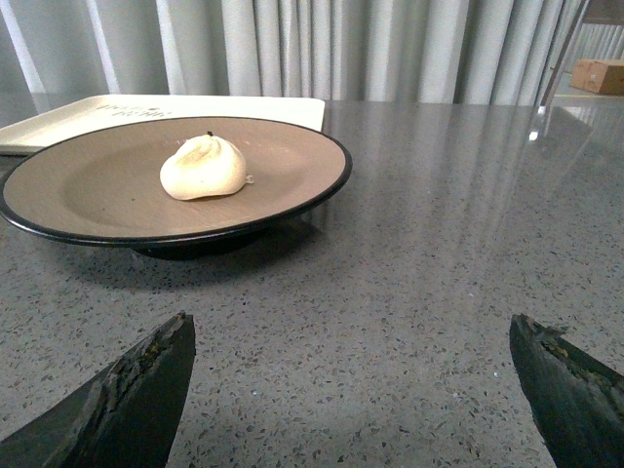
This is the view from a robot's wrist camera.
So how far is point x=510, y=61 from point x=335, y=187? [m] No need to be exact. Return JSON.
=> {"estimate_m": 0.58}
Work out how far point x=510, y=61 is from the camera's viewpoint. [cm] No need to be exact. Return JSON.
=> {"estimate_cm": 64}
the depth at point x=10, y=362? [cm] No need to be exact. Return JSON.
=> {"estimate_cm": 18}
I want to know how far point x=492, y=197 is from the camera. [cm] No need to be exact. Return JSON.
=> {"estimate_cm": 34}
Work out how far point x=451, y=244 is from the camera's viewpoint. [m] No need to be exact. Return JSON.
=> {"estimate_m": 0.27}
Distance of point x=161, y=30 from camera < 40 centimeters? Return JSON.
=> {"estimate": false}
